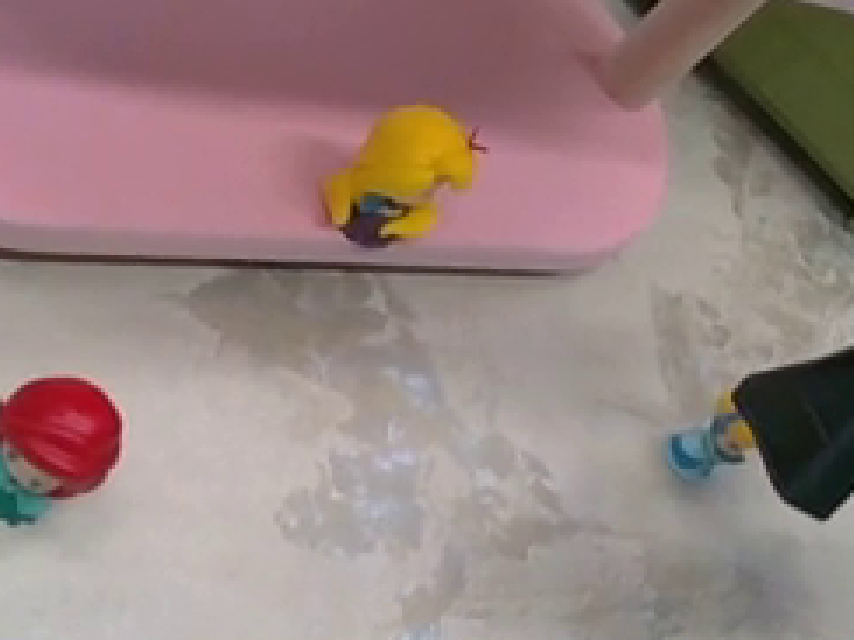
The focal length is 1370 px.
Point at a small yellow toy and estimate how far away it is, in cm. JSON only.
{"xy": [418, 152], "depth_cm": 44.7}
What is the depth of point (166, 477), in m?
0.44
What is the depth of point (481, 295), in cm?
55.1
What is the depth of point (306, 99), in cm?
50.0
